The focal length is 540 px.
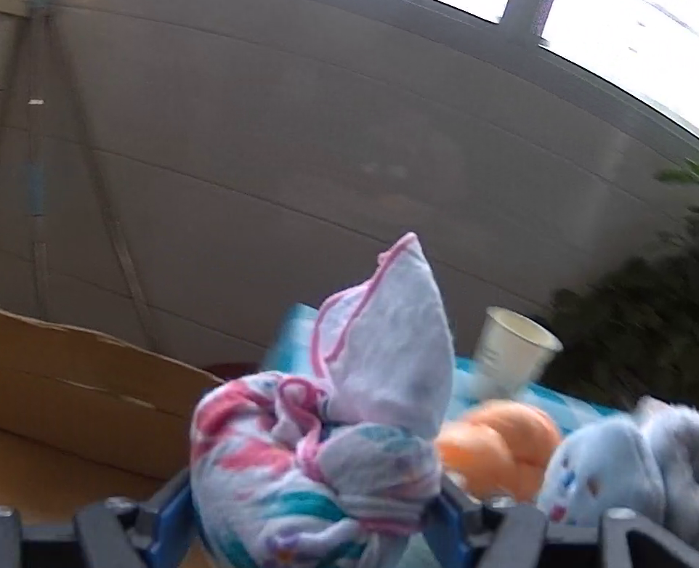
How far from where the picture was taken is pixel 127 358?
36.1 centimetres

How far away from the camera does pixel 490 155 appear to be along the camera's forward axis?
3.225 ft

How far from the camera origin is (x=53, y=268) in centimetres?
102.8

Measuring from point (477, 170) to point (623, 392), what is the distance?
488mm

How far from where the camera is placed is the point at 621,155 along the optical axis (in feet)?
3.186

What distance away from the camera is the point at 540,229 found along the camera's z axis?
1012 millimetres

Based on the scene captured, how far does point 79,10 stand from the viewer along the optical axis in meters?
0.909

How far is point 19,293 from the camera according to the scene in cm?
103.7

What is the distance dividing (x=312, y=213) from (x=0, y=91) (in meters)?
0.725

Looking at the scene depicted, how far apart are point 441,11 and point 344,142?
0.318m

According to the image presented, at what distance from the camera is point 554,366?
3.181ft

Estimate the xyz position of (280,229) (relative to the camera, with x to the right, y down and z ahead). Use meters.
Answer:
(-0.129, -0.105, 1.027)

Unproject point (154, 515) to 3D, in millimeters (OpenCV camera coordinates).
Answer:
(-39, 45, 96)

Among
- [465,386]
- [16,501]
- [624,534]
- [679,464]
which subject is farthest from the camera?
[465,386]

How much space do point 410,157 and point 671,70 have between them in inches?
24.61

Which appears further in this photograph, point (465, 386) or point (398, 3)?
point (398, 3)

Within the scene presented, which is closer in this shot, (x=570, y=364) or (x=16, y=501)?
(x=16, y=501)

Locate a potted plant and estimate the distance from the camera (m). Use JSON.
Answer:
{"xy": [695, 335], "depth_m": 0.808}
